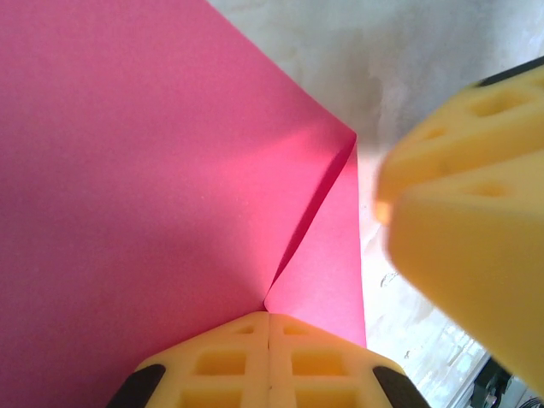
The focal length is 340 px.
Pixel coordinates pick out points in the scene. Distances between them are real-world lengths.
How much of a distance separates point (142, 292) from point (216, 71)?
0.149 feet

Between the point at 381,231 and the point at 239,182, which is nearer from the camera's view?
the point at 239,182

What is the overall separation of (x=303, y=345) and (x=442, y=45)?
100 millimetres

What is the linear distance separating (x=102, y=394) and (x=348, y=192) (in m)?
0.079

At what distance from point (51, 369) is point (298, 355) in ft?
0.154

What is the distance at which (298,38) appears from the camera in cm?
7.2

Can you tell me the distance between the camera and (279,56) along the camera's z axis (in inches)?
2.78

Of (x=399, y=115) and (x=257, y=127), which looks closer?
(x=257, y=127)

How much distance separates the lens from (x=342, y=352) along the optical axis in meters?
0.069

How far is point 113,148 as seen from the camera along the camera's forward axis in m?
0.055

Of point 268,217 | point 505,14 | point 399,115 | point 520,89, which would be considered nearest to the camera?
point 520,89

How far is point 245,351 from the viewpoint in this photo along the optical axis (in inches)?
2.73

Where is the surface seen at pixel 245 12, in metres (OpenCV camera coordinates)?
(-0.005, -0.036, 0.063)

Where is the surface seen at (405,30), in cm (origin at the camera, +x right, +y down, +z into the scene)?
(3.7, -4.8, 9.3)

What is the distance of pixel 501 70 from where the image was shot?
0.139 m

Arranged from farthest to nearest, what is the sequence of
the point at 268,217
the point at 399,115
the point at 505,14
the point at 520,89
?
1. the point at 505,14
2. the point at 399,115
3. the point at 268,217
4. the point at 520,89

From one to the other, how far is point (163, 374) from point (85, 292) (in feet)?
0.067

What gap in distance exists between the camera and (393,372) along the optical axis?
0.201 ft

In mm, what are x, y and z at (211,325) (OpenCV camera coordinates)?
(-15, 29, 81)

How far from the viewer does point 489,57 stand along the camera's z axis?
0.129 meters

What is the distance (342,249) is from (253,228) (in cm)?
3.9

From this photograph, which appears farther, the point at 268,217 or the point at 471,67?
the point at 471,67

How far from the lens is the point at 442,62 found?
11.0cm
